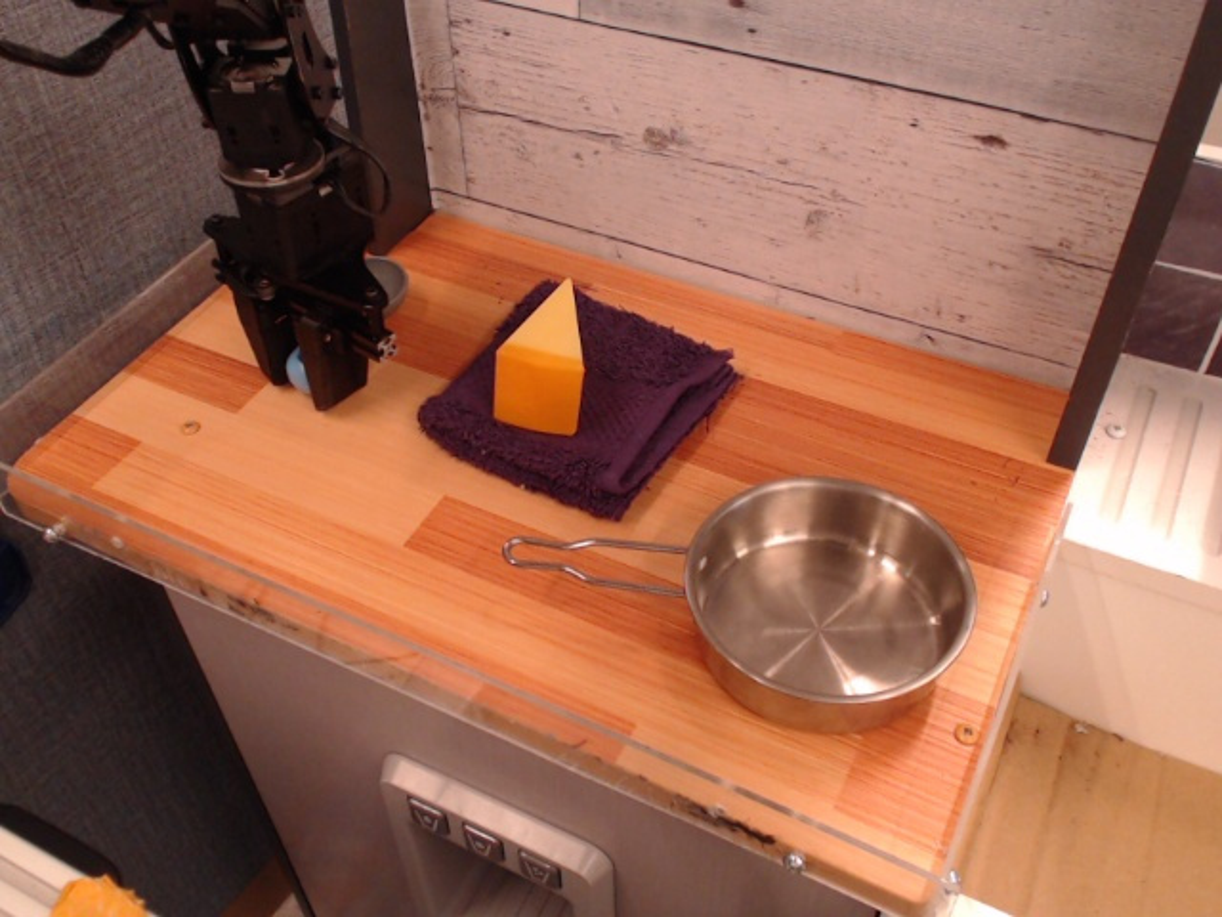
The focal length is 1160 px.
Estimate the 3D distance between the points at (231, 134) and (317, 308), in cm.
7.7
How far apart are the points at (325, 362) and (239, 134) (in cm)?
9.6
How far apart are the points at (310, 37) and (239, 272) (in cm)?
11.5
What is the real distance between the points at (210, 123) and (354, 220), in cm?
6.7
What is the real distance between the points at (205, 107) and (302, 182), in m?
0.043
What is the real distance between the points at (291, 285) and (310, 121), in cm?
6.6
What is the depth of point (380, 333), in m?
0.466
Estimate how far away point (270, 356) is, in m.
0.510
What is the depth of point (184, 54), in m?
0.408
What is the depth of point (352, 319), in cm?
47.4
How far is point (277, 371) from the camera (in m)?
0.517
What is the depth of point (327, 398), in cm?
49.4
